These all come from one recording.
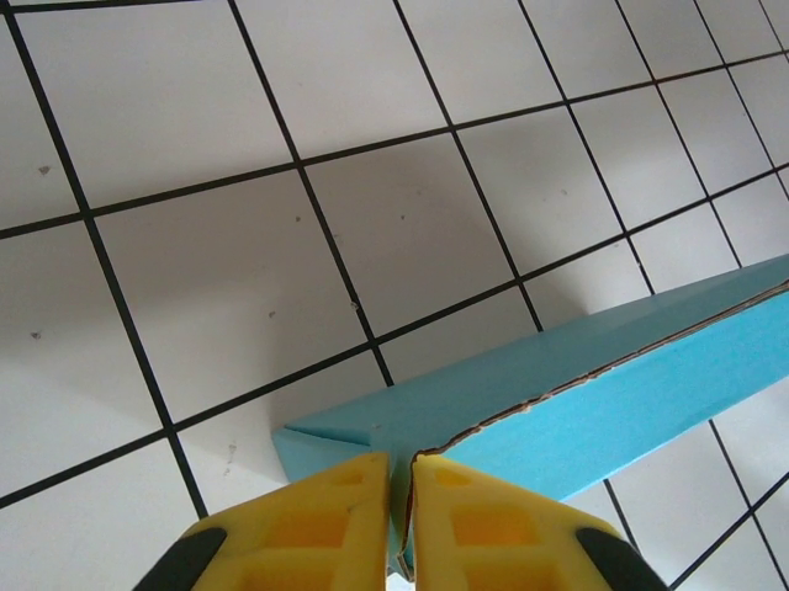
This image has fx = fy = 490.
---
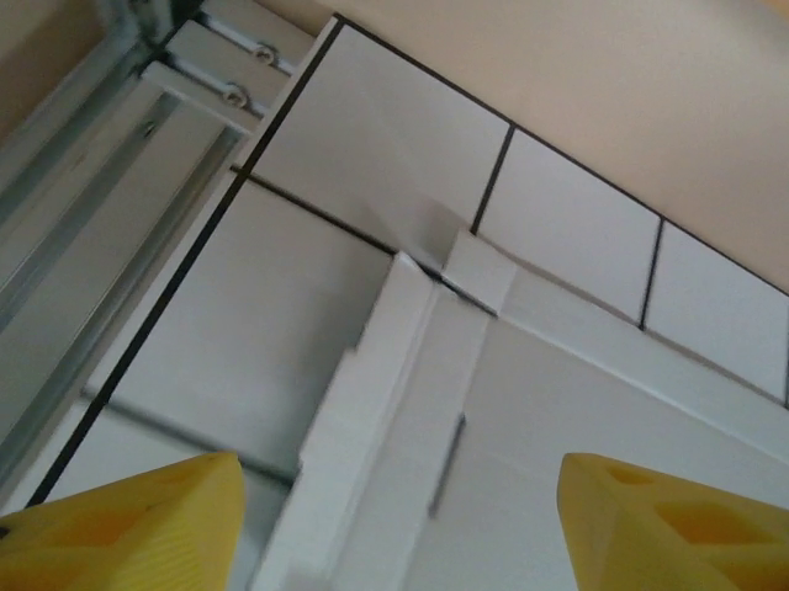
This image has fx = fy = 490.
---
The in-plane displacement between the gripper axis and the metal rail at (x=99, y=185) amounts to 11.6 centimeters to the left and 2.8 centimeters up.
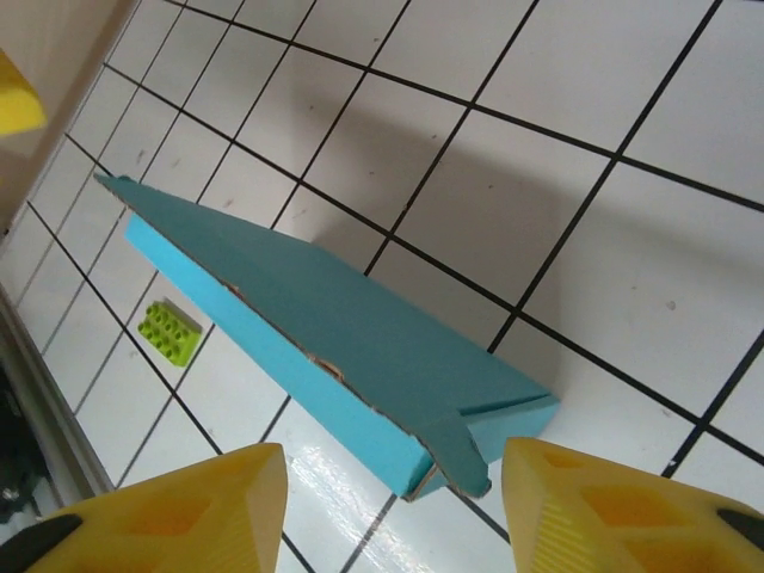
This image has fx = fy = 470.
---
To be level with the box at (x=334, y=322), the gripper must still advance 8.5 centimeters.
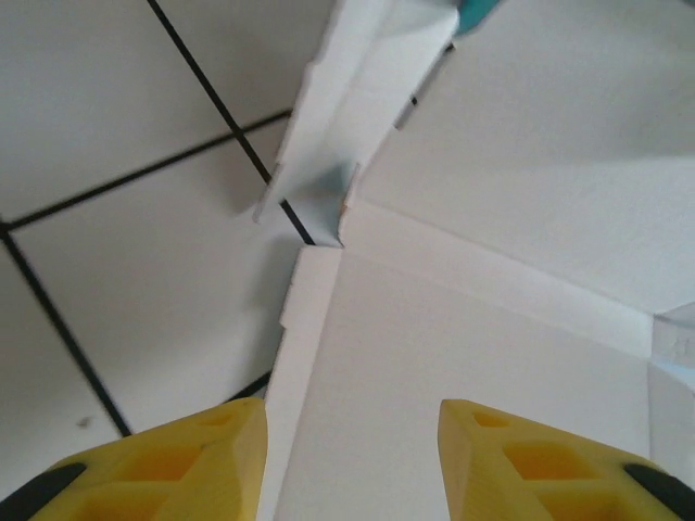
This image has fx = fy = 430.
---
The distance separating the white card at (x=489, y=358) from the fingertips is 13.6 centimeters.
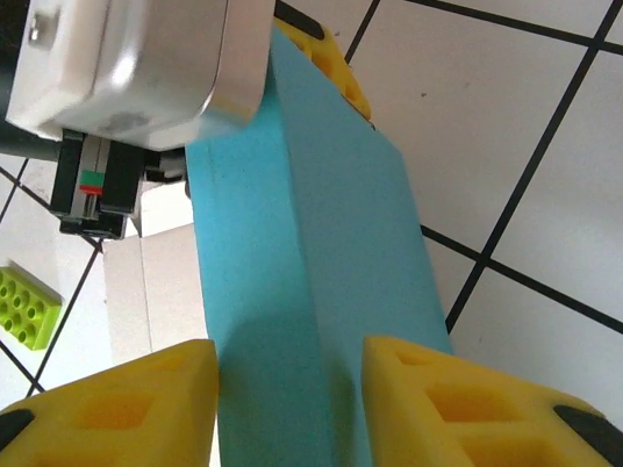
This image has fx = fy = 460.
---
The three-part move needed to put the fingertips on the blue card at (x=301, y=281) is 0.2 centimeters to the right, 2.0 centimeters up and 0.0 centimeters forward.
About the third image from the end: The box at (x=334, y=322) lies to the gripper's left.
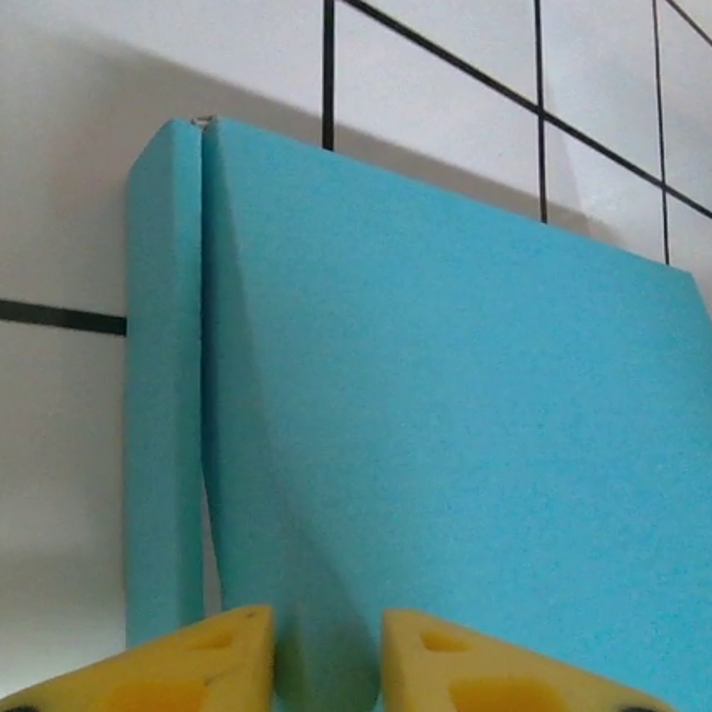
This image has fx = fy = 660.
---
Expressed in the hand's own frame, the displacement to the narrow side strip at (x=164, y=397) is 2.8 centimeters to the left, 2.2 centimeters up and 3.3 centimeters forward.
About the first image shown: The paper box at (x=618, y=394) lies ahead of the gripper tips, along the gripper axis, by 3.4 centimeters.
